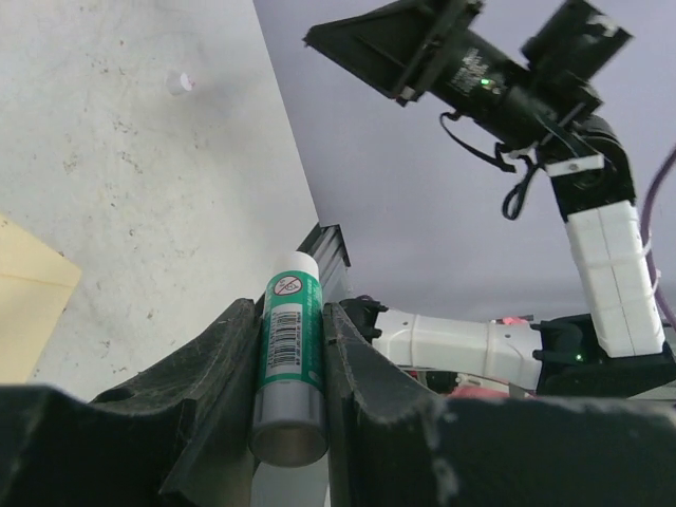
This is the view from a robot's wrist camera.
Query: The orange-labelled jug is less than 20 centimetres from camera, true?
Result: orange-labelled jug not found
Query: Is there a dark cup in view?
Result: no
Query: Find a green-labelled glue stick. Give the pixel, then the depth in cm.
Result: (289,359), 12.1 centimetres
